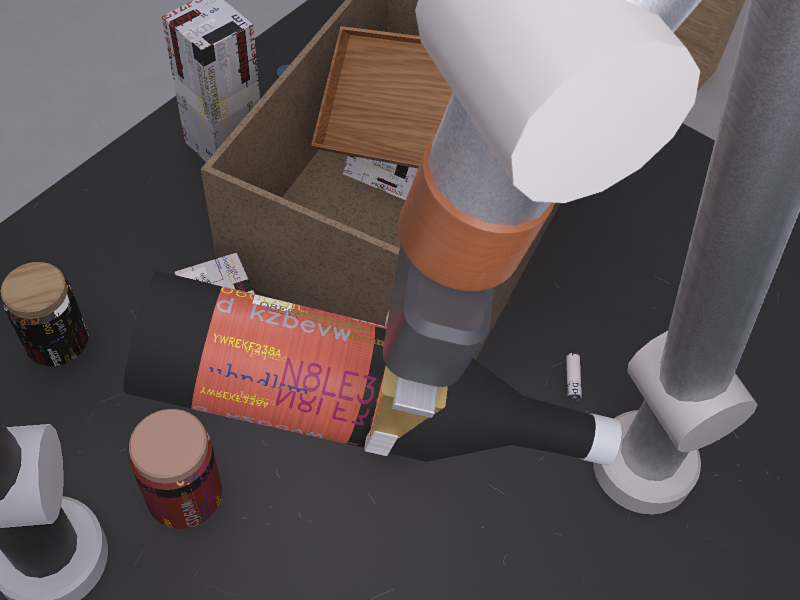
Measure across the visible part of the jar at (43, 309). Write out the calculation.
Actual size ≈ 11.1 cm
Edge pixels: (21, 265), (69, 361)
Apparent size = √((69 - 21)² + (361 - 265)²) = 107 px
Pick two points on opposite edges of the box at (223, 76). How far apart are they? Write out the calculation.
Actual size ≈ 9.9 cm
Edge pixels: (174, 85), (257, 70)
Apparent size = √((257 - 174)² + (85 - 70)²) = 84 px
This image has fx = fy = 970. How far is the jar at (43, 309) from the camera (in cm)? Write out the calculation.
Depth = focal length · actual size / apparent size = 970 · 11.1 / 107 = 100.6 cm
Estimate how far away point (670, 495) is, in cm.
91.7
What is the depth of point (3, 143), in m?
2.161
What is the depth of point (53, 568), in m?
0.836
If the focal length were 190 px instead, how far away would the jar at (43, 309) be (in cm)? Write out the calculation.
Depth = focal length · actual size / apparent size = 190 · 11.1 / 107 = 19.7 cm
